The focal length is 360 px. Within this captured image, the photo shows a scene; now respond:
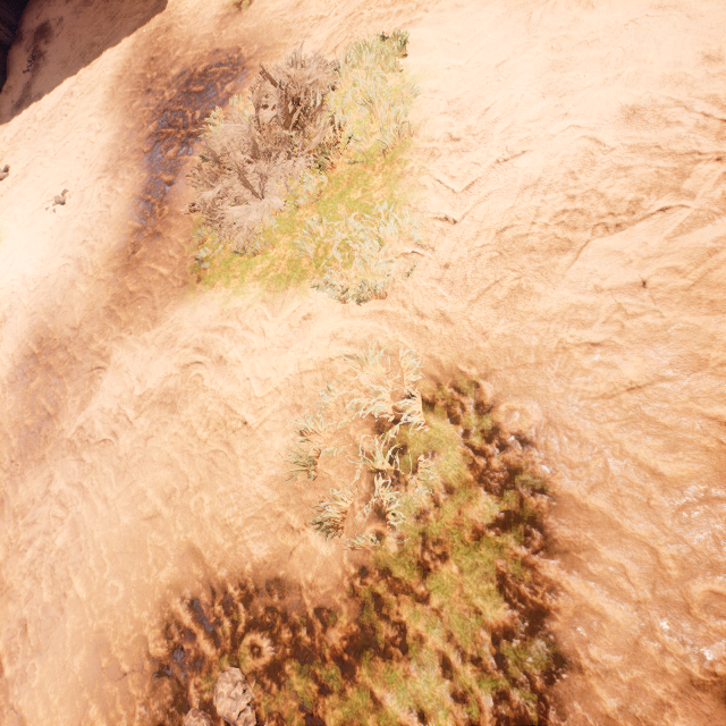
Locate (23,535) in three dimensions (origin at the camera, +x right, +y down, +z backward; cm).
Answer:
(-322, 164, -344)

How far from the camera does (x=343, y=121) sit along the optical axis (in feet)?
10.1

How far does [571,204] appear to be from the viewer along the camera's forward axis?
2.08 m

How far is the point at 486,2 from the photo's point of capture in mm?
2877

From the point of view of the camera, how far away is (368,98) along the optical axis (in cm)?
313

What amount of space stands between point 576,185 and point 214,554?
3218mm

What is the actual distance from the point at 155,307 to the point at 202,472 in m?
1.76

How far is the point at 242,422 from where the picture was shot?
2.66 m

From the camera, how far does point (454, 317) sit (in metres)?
2.17

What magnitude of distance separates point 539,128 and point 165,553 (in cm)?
385

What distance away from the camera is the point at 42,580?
3.11 meters

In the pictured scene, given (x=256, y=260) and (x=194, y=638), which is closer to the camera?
(x=194, y=638)

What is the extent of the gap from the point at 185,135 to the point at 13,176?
5.31 metres

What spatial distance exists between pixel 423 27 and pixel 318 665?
15.3 ft

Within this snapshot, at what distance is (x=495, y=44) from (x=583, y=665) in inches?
150

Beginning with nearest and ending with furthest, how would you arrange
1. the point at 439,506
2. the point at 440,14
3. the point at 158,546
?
1. the point at 439,506
2. the point at 158,546
3. the point at 440,14

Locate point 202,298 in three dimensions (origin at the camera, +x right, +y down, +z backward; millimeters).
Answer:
(-1432, -572, -3238)

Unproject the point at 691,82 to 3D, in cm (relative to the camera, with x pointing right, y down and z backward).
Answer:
(181, -154, -200)

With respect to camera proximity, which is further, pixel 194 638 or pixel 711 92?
pixel 194 638

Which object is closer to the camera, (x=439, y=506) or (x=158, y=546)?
(x=439, y=506)

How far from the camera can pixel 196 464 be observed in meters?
2.73

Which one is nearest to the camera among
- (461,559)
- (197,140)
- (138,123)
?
(461,559)

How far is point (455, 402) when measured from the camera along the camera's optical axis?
2023 mm
